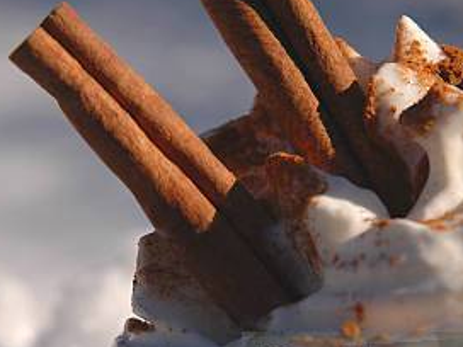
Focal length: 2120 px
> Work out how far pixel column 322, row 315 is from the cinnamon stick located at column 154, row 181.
0.038 meters.
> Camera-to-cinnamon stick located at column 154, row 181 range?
0.303 meters.
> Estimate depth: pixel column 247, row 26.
0.322 meters.
